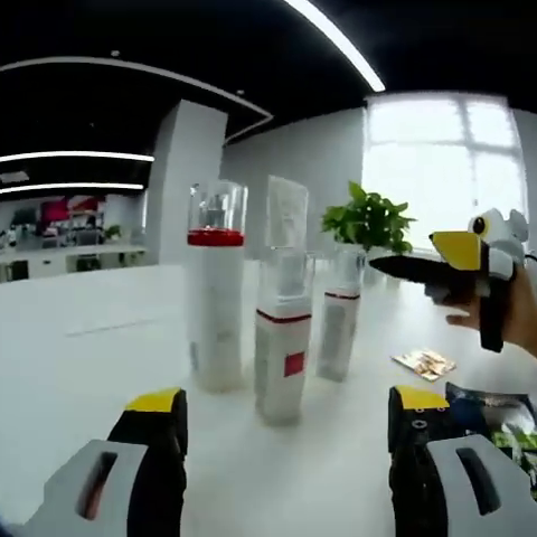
Out of the small gold sachet at pixel column 424, row 363 and the slim bottle at pixel column 339, row 319, which is closer in? -> slim bottle
Do you think the potted plant at pixel column 366, row 218 or the white tube at pixel column 285, row 218 is closer to the camera? -> white tube
Tell me the distance from the viewpoint to the red label at pixel column 294, row 364. In meters, please. Digits only. -> 0.140
I want to know how far the potted plant at pixel column 366, row 218 is from the slim bottle at pixel column 339, row 319. In meters, please. Digits only. -> 0.706
Set the gripper width for the slim bottle at pixel column 339, row 319: how wide is it? In meters, please. Digits only. -> 0.030
